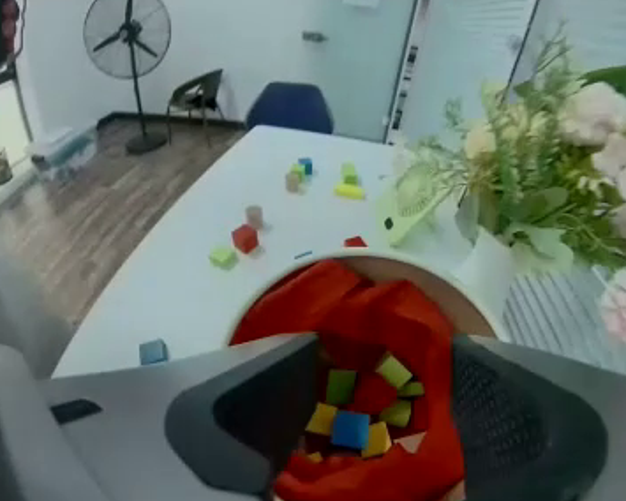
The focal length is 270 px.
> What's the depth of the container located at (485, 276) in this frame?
Around 0.7 ft.
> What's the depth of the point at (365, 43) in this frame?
Around 5.9 ft.
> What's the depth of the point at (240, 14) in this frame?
Around 6.1 ft.
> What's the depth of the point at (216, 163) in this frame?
Around 2.1 ft.
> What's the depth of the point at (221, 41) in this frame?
Around 6.7 ft.
